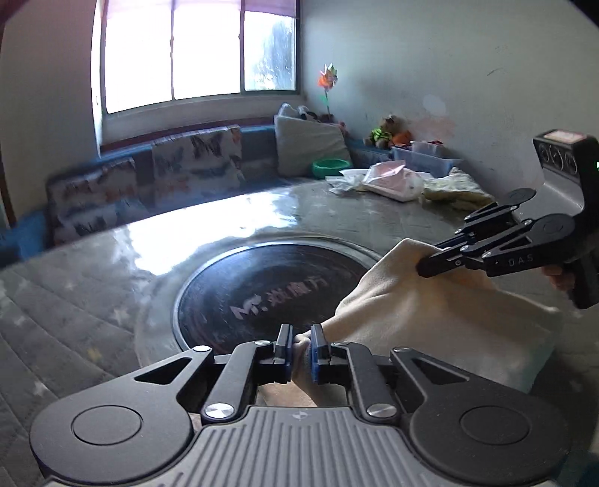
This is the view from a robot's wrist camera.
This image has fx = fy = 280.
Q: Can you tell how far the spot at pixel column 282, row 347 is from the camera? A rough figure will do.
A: 4 inches
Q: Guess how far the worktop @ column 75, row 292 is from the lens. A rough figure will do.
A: 11 inches
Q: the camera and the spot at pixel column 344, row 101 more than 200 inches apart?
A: no
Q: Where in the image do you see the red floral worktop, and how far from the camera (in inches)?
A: I can't see the red floral worktop here.
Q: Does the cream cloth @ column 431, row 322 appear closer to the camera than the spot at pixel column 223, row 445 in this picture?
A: no
